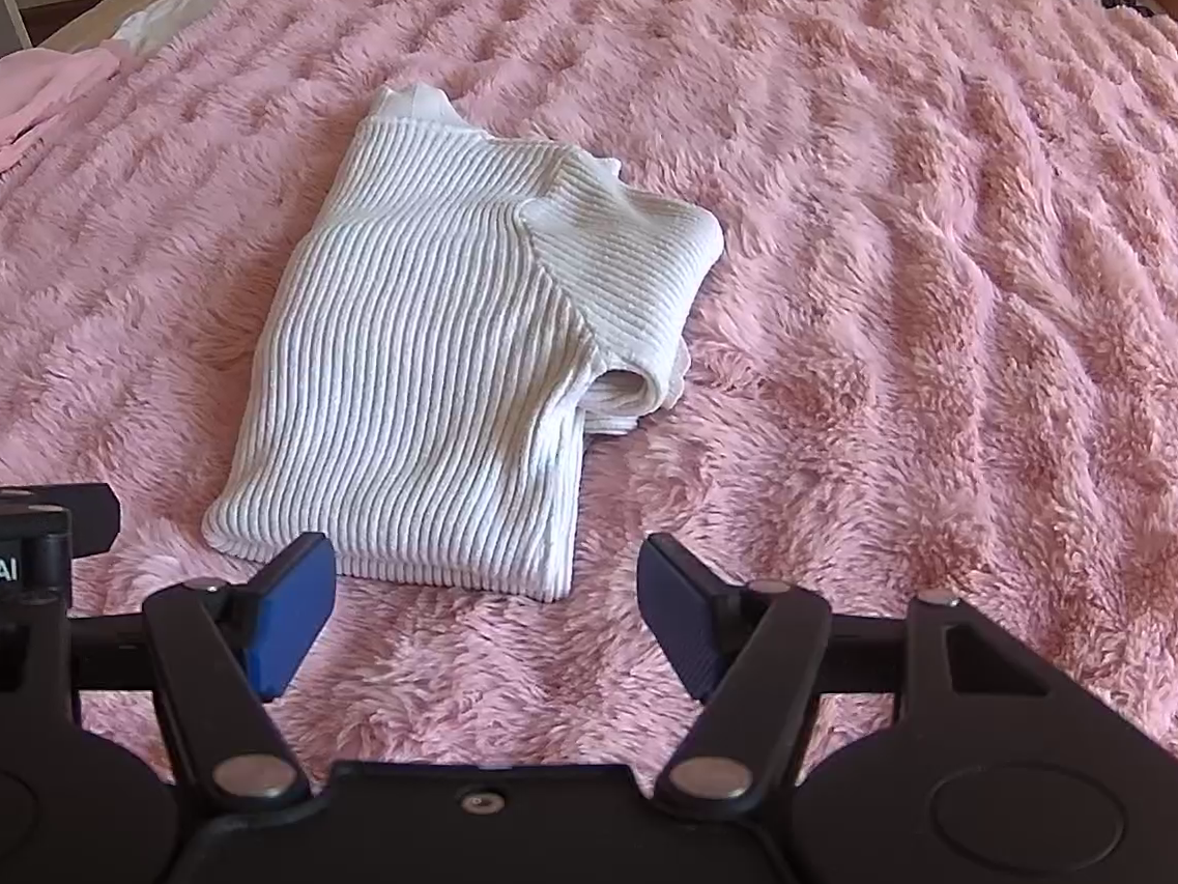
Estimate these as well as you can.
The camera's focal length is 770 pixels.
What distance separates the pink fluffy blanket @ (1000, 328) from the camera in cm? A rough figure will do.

That's 35 centimetres.

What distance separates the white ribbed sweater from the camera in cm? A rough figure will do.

That's 34 centimetres.

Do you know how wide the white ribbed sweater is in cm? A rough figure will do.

I'd estimate 17 centimetres.

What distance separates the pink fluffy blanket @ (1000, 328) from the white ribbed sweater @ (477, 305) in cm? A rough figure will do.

Just about 29 centimetres.

